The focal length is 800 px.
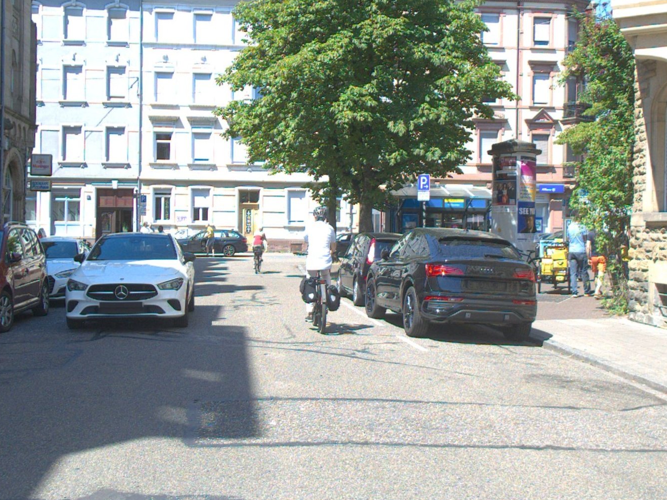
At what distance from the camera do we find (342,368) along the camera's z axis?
877 centimetres

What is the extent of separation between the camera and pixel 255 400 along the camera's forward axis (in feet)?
23.4

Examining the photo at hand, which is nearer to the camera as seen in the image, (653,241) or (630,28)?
(630,28)

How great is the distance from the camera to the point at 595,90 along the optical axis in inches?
586

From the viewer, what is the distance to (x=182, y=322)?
12.3 m

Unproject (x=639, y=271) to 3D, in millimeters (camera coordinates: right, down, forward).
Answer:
(5286, 345, 14146)

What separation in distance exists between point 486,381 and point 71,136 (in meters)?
44.9

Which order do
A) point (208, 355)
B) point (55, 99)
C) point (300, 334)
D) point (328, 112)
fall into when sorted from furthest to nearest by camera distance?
point (55, 99), point (328, 112), point (300, 334), point (208, 355)

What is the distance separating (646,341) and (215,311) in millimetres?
7463

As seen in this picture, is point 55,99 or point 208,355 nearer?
point 208,355

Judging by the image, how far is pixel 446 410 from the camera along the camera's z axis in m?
7.09

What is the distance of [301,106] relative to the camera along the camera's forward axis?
78.2 ft

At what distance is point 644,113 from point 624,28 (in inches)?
94.6

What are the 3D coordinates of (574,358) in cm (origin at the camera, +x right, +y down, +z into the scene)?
(316, 136, 1077)

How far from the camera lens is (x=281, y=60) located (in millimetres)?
23479

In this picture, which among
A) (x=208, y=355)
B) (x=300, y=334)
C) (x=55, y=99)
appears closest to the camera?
(x=208, y=355)

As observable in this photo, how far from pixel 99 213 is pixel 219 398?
44.5 m

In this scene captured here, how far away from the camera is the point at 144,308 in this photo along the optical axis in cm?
1145

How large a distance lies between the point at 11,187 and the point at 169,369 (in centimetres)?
2354

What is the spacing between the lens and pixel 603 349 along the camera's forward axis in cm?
1120

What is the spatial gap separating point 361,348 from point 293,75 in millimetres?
12813

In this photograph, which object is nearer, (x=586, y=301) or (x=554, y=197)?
(x=586, y=301)

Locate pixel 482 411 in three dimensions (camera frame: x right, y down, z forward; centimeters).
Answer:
(130, 134, 709)
